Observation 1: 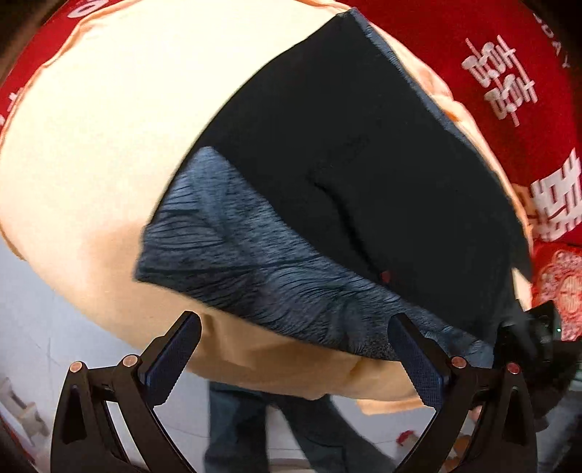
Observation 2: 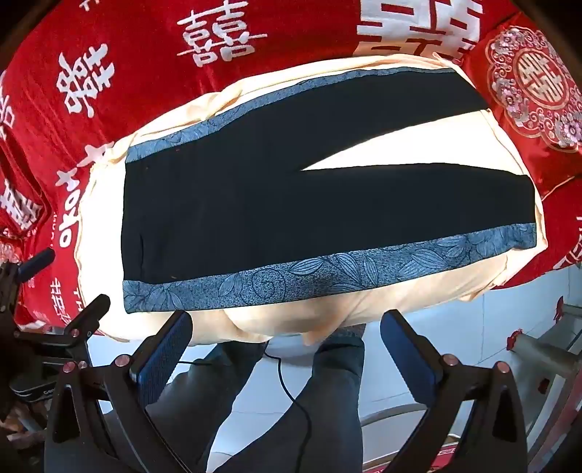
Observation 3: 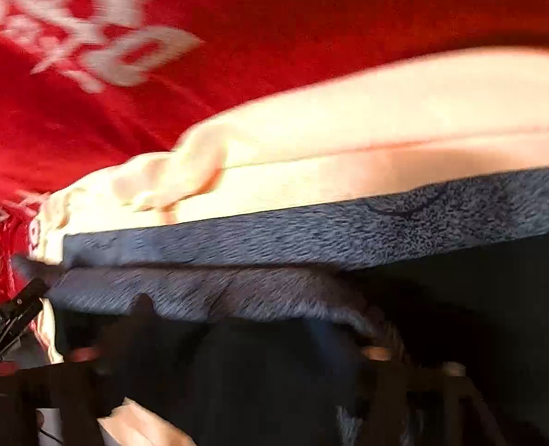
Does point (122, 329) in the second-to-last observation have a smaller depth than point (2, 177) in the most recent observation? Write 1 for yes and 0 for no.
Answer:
0
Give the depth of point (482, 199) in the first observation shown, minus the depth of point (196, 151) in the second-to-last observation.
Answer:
-15.3 centimeters
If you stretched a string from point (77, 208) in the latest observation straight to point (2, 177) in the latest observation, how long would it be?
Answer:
15.5 centimeters
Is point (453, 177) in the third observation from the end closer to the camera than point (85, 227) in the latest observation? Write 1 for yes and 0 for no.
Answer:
1
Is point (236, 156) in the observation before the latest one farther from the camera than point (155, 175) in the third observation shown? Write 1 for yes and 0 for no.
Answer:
1
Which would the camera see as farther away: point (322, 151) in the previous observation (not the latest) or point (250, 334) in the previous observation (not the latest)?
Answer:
Point (250, 334) in the previous observation (not the latest)
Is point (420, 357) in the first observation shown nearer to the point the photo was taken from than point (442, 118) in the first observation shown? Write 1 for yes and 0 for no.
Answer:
1
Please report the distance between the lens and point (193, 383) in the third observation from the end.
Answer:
50.4 centimeters
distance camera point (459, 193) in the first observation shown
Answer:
18.3 centimeters
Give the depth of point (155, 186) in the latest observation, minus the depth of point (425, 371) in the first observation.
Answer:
14.4 centimeters
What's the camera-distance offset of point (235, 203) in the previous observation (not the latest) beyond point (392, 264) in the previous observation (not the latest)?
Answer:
4.4 centimeters
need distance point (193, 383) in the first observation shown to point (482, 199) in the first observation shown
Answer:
74.6 centimeters
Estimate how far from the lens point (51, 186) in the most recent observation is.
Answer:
30.6 centimeters
